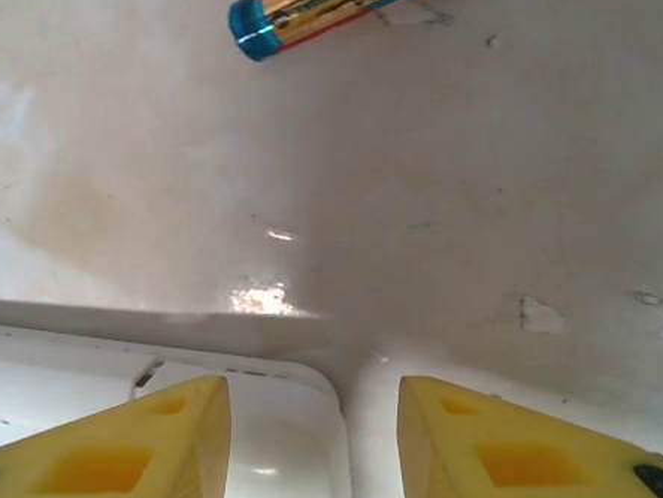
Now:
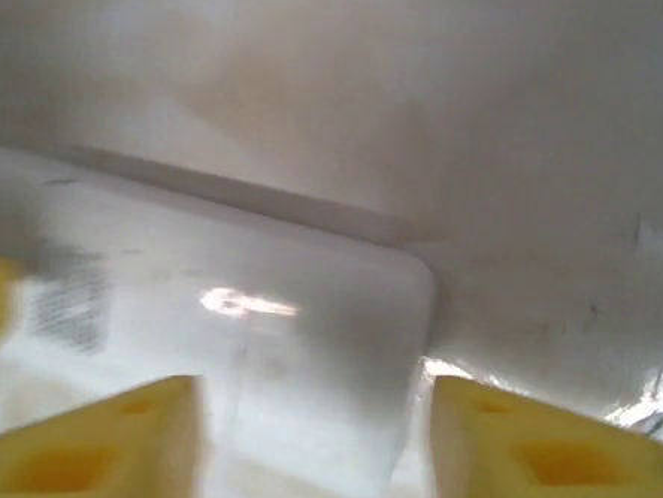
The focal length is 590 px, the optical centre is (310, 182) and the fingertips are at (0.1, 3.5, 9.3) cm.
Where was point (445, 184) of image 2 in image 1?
[307, 285]
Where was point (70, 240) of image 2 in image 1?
out of view
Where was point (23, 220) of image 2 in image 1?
out of view
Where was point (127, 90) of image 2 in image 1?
out of view
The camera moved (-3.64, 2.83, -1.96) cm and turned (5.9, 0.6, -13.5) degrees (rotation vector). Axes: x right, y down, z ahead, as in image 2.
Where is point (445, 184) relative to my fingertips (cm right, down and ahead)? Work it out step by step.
In image 1: (307, 285)
Lens distortion: small
Without the rotation = (307, 285) rotated by (-5.9, -0.6, 13.5) degrees = (269, 344)
Disparity in x = 269 − 445 = -176 px
Pixels from centre = 269 − 310 = -41 px
Depth = (focal length × move right − pixels from centre × move ahead) ÷ disparity = (590 × (-3.64) − (-41) × (-1.96)) ÷ (-176) = (-2147.6 − 80.36) ÷ (-176) = -2227.96 ÷ (-176) = 12.7 cm
Right of the camera = (x − centre x) × depth ÷ focal length = (445 − 310) × 12.7 ÷ 590 = 2.9 cm
Down from the camera = (y − centre y) × depth ÷ focal length = (184 − 182) × 12.7 ÷ 590 = 0.0 cm
Offset = (right, down, depth) − fingertips = (2.9, 0.0, 12.7) − (0.1, 3.5, 9.3) = (2.8, -3.5, 3.4) cm
Between the fingers? no
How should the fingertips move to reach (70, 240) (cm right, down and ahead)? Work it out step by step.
In image 1: out of view, so can't triangulate
Depth ≈ 13.9 cm
Right of the camera = (x − centre x) × depth ÷ focal length = (70 − 310) × 13.9 ÷ 590 = -5.7 cm
Down from the camera = (y − centre y) × depth ÷ focal length = (240 − 182) × 13.9 ÷ 590 = 1.4 cm
Offset = (right, down, depth) − fingertips = (-5.7, 1.4, 13.9) − (0.1, 3.5, 9.3) = (-5.8, -2.1, 4.6) cm
Between the fingers? no
